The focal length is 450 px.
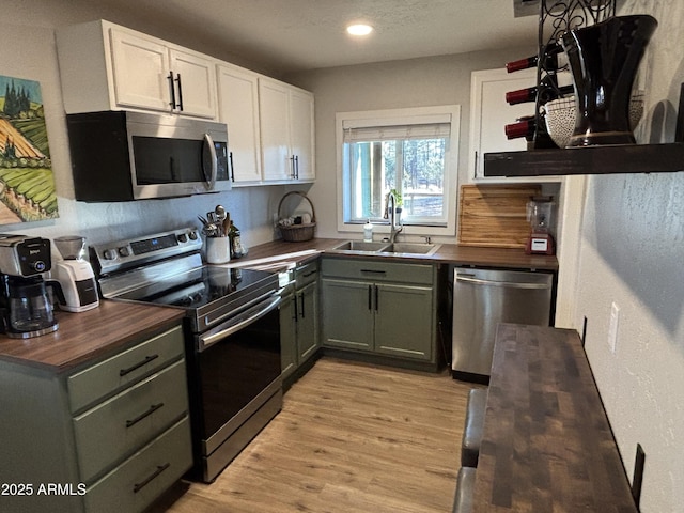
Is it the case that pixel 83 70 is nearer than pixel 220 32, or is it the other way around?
pixel 83 70

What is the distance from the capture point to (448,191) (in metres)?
3.62

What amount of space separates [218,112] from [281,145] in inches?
30.2

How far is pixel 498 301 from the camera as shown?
2988 mm

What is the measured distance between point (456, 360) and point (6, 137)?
9.41 feet

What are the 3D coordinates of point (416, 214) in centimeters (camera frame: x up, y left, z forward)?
(36, -63, 383)

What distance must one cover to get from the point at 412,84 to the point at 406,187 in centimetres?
82

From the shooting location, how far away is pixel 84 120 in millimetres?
2109

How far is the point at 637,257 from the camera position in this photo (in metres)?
1.07

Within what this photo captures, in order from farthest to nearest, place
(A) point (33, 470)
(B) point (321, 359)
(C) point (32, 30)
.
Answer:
(B) point (321, 359) > (C) point (32, 30) > (A) point (33, 470)

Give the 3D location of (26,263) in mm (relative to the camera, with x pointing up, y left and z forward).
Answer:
(-27, 1208, 1724)

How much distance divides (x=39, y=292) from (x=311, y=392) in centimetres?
183

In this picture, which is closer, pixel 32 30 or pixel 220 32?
pixel 32 30

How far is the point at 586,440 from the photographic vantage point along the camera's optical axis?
1.19 m

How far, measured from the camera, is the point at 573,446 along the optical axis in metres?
1.17

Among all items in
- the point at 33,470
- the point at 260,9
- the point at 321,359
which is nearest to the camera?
the point at 33,470

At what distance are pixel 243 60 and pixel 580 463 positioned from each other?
3.31m

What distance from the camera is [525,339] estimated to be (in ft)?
6.19

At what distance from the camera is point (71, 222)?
2217 mm

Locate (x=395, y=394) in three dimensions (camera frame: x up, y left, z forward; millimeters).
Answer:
(-943, -368, 3070)

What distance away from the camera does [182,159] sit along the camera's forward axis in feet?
7.72

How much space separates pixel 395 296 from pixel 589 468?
2199 mm

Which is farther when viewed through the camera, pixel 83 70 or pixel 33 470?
pixel 83 70
